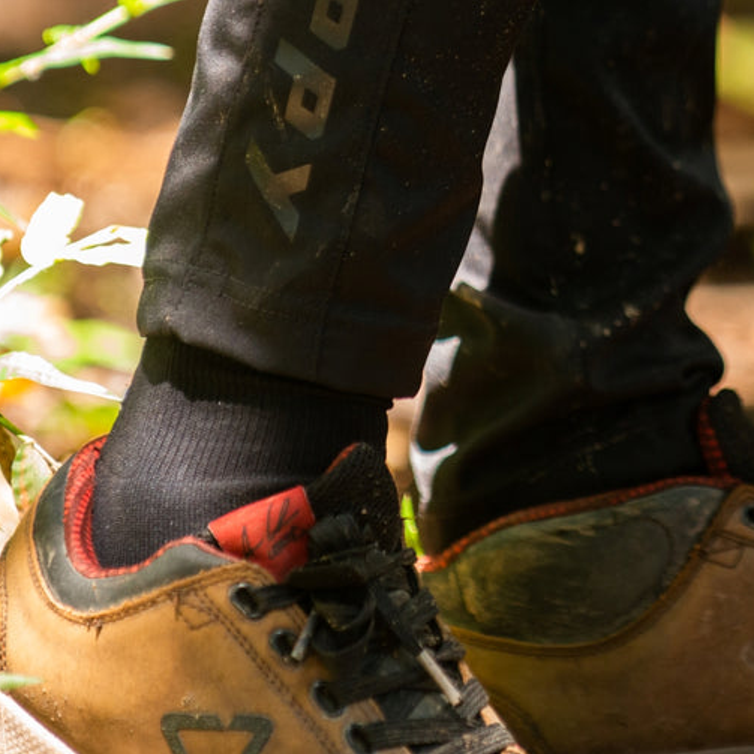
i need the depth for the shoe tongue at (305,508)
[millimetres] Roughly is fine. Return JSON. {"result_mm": 711}
